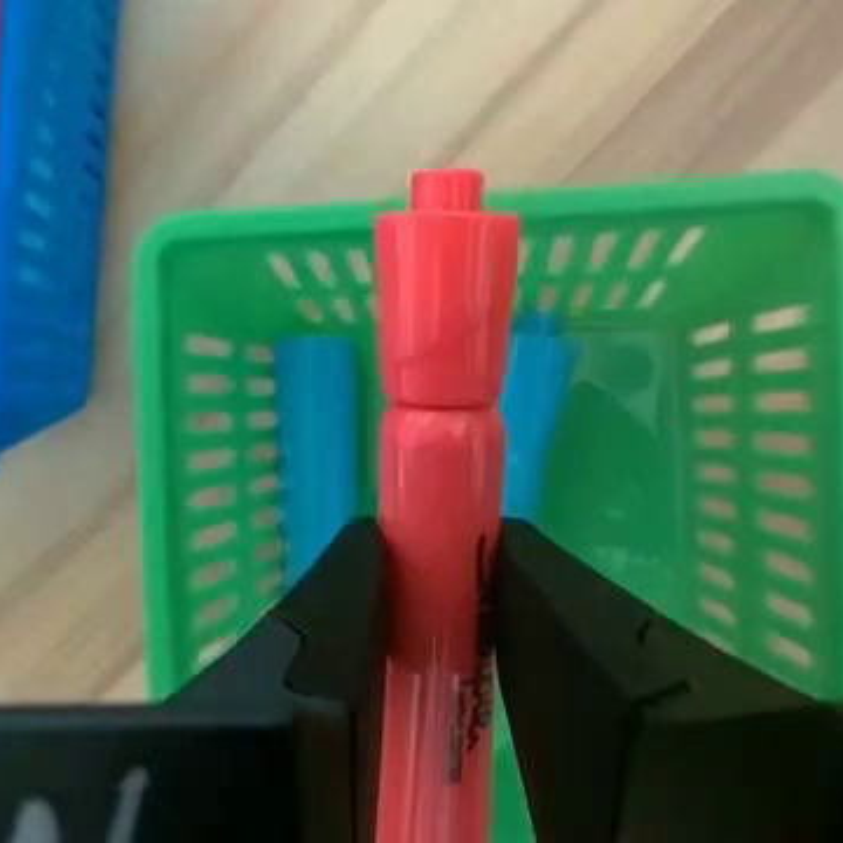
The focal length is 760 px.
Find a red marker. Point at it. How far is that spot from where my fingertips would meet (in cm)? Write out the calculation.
Where the fingertips would meet: at (443, 560), depth: about 11.0 cm
Red marker: at (448, 244), depth: about 8.7 cm
Forward = object depth - fingertip depth = 8.7 - 11.0 = -2.3 cm
Right of the fingertips: about -0.2 cm
Down from the fingertips: about -4.0 cm
Distance = sqrt(forward^2 + right^2 + down^2) = sqrt((-2.3)^2 + (-0.2)^2 + (-4.0)^2) = 4.6 cm
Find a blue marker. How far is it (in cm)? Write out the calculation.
Pixel: (312, 361)
Opposite edges: (282, 460), (356, 457)
Span in the image = sqrt((356 - 282)^2 + (460 - 457)^2) = 74 px
True span: about 1.6 cm
Depth = focal length * true span / span in the image = 760 * 1.6 / 74 = 16.4 cm
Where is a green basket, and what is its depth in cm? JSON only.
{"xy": [698, 277], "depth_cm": 13.8}
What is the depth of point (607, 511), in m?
0.17
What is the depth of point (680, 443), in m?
0.17
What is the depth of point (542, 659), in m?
0.08
